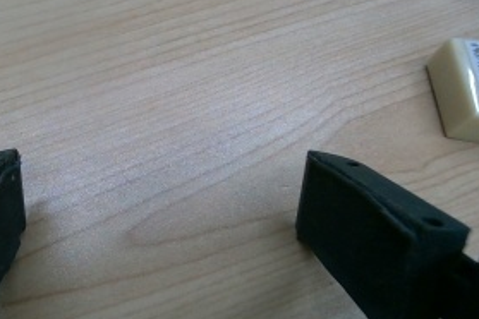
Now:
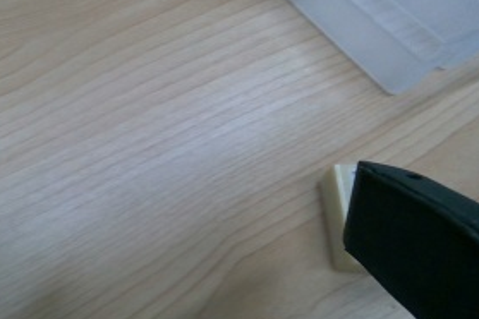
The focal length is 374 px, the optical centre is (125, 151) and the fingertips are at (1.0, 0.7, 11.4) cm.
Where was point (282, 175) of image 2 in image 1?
[388, 57]
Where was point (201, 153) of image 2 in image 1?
[304, 34]
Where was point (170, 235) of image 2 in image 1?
[279, 94]
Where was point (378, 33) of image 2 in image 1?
out of view
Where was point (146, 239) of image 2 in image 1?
[254, 95]
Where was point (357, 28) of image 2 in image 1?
out of view
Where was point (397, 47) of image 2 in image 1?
out of view
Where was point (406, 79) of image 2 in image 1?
out of view
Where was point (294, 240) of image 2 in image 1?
[403, 110]
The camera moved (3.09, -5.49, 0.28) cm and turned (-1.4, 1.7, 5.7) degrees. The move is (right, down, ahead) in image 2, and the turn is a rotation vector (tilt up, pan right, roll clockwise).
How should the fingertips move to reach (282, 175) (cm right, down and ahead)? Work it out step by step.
Same point in image 1: (388, 57)
Lens distortion: small
Without the rotation = (388, 57) rotated by (1.4, -1.7, -5.7) degrees = (363, 24)
Parallax in y = 24 - 175 = -151 px
Pixels from centre = 24 - 151 = -127 px
Depth = (focal length * move down - pixels from centre * move ahead) / parallax = (374 * (-5.49) - (-127) * 0.28) / (-151) = (-2053.26 - (-35.56)) / (-151) = -2017.7 / (-151) = 13.4 cm
Right of the camera = (x - centre x) * depth / focal length = (282 - 125) * 13.4 / 374 = 5.6 cm
Down from the camera = (y - centre y) * depth / focal length = (175 - 151) * 13.4 / 374 = 0.9 cm
Offset = (right, down, depth) - fingertips = (5.6, 0.9, 13.4) - (1.0, 0.7, 11.4) = (4.6, 0.2, 2.0) cm
Would closing now pinch that exact spot? no
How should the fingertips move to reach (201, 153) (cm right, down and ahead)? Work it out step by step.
Same point in image 1: (304, 34)
Lens distortion: small
Without the rotation = (304, 34) rotated by (1.4, -1.7, -5.7) degrees = (279, 9)
Parallax in y = 9 - 153 = -144 px
Pixels from centre = 9 - 151 = -142 px
Depth = (focal length * move down - pixels from centre * move ahead) / parallax = (374 * (-5.49) - (-142) * 0.28) / (-144) = (-2053.26 - (-39.76)) / (-144) = -2013.5 / (-144) = 14.0 cm
Right of the camera = (x - centre x) * depth / focal length = (201 - 125) * 14.0 / 374 = 2.8 cm
Down from the camera = (y - centre y) * depth / focal length = (153 - 151) * 14.0 / 374 = 0.1 cm
Offset = (right, down, depth) - fingertips = (2.8, 0.1, 14.0) - (1.0, 0.7, 11.4) = (1.8, -0.6, 2.6) cm
Would closing now pinch that exact spot? no
